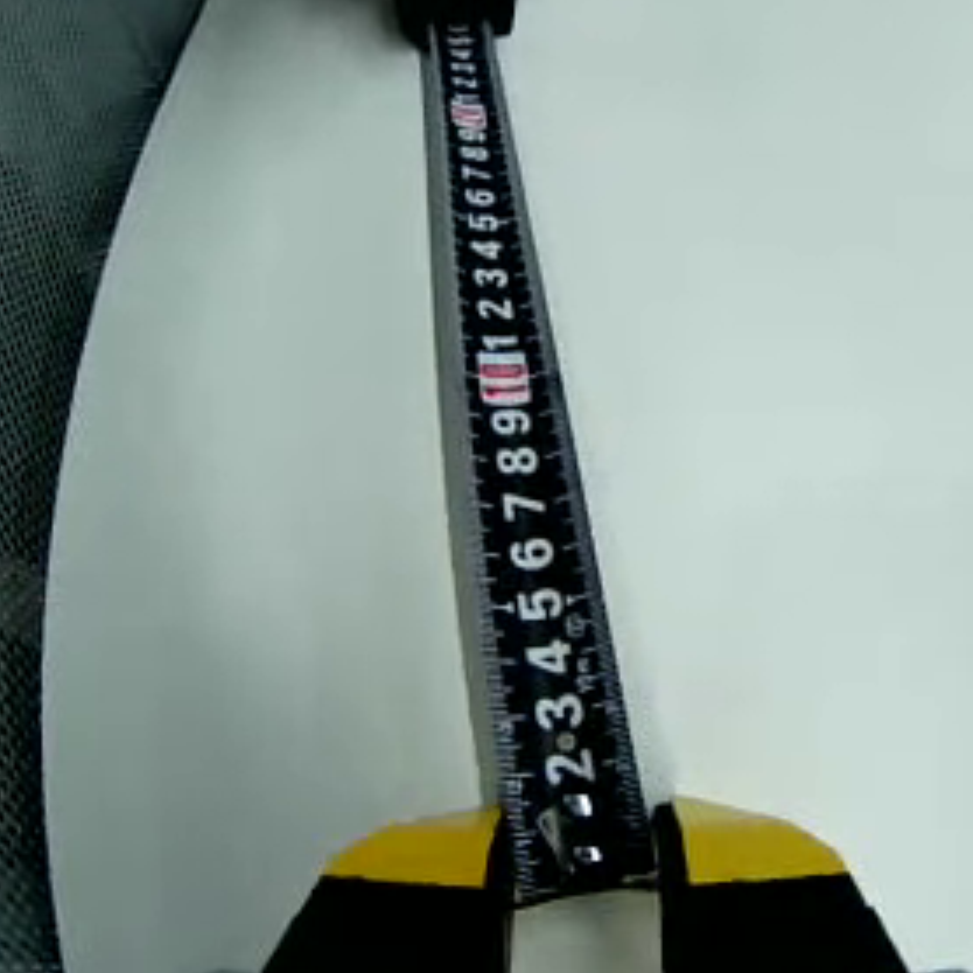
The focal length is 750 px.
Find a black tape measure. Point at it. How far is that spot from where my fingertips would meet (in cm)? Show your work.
Where the fingertips would meet: at (586, 800), depth ≈ 12.5 cm
Black tape measure: at (572, 792), depth ≈ 11.9 cm
Ahead = object depth − fingertip depth = 11.9 − 12.5 = -0.6 cm
Right of the fingertips ≈ -0.3 cm
Down from the fingertips ≈ -0.5 cm
Distance = √(ahead² + right² + down²) = √((-0.6)² + (-0.3)² + (-0.5)²) = 0.8 cm
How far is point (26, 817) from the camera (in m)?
0.128
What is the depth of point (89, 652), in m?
0.143
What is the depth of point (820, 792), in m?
0.126
